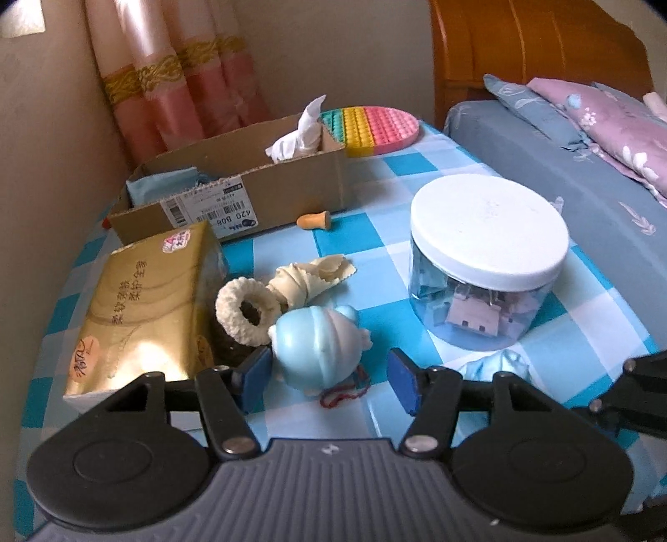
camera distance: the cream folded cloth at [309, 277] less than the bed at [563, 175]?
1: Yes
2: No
1
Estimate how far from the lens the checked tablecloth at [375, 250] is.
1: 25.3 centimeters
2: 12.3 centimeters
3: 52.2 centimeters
1
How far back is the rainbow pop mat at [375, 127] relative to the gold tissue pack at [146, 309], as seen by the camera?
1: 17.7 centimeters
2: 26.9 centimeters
2
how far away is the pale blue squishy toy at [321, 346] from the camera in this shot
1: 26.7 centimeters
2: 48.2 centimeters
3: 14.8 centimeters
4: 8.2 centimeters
3
